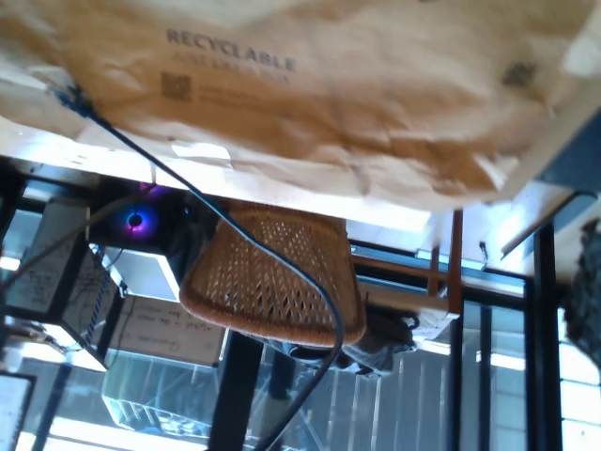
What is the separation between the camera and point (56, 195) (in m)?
2.507

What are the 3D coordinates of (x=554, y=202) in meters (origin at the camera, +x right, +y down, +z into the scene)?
(0.898, -0.094, 2.020)

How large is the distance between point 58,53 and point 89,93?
2.24 inches

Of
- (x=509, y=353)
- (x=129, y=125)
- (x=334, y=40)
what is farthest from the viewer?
(x=509, y=353)

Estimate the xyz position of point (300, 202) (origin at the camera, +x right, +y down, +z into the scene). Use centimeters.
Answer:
(0.3, -3.4, 72.3)

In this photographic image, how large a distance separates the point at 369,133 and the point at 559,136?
17.2cm

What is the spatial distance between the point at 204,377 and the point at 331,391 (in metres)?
0.611

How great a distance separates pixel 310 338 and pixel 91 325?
1064mm

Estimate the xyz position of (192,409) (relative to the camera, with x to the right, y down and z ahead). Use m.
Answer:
(-0.489, 0.828, 2.650)

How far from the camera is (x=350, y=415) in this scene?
273.9 centimetres

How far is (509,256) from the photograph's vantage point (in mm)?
2420

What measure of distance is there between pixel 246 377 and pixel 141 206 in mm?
1135

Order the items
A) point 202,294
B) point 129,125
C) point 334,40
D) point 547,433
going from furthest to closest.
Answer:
1. point 547,433
2. point 202,294
3. point 129,125
4. point 334,40

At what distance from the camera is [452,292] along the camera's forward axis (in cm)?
203.4

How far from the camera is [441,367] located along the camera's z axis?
2834mm

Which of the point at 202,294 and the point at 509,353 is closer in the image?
the point at 202,294

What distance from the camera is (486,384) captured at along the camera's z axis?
8.770 ft

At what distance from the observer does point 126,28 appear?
0.496 metres

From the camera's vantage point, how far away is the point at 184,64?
0.523 meters

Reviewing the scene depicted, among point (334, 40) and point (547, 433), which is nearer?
point (334, 40)

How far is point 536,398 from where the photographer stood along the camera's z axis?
227.7 centimetres

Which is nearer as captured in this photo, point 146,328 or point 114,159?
point 114,159

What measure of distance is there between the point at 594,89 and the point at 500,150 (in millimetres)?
108
